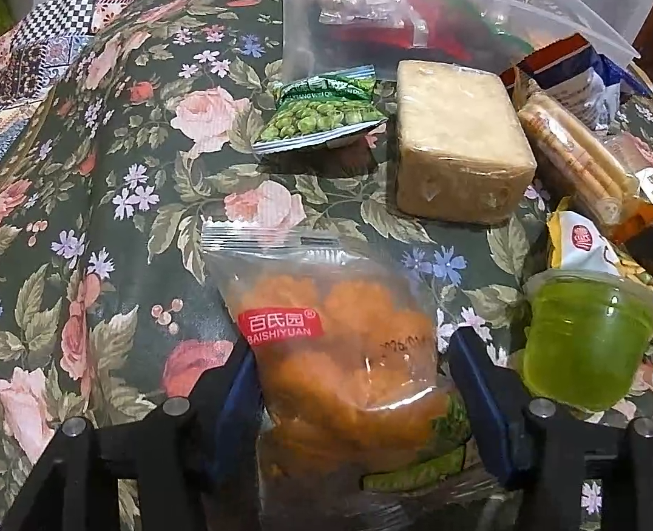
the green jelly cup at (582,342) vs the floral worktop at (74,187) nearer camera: The green jelly cup
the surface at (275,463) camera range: 3.7in
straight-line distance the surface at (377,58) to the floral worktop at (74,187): 7.9in
